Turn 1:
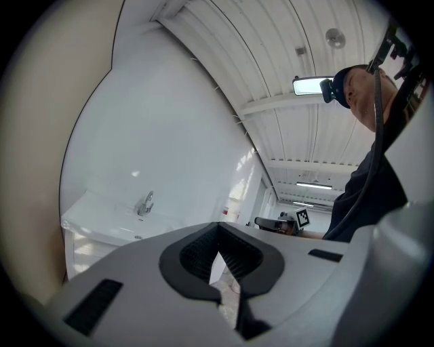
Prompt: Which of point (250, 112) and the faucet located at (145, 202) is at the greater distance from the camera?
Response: point (250, 112)

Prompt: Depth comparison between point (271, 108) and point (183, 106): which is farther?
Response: point (271, 108)

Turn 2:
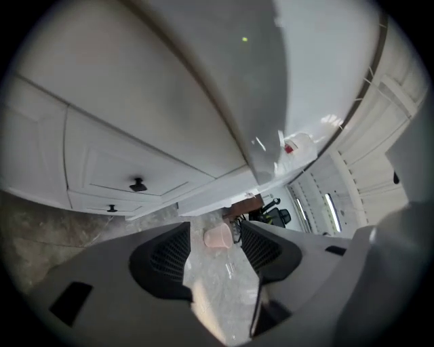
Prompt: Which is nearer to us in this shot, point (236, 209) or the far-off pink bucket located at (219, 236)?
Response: the far-off pink bucket located at (219, 236)

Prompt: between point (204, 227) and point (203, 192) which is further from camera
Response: point (204, 227)

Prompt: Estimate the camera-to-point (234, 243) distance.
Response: 5.3 feet

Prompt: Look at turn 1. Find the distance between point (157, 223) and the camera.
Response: 2.9 feet

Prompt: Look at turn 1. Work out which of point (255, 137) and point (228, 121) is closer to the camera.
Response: point (228, 121)

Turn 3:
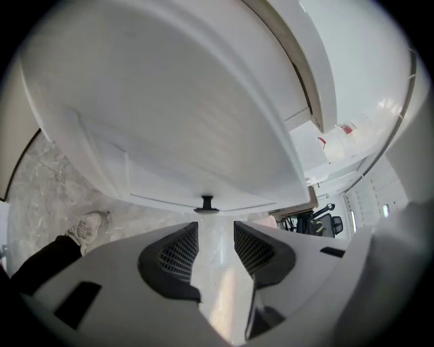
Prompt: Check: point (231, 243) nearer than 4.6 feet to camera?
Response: yes

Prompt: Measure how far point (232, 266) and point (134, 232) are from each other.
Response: 2.7 feet

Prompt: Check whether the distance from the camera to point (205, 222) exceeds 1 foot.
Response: yes

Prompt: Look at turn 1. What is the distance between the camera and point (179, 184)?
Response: 3.7 feet

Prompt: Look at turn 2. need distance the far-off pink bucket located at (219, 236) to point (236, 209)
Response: 2.6 feet

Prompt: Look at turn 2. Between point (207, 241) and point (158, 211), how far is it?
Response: 2.1 feet

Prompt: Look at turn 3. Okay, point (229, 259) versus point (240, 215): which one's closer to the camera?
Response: point (229, 259)

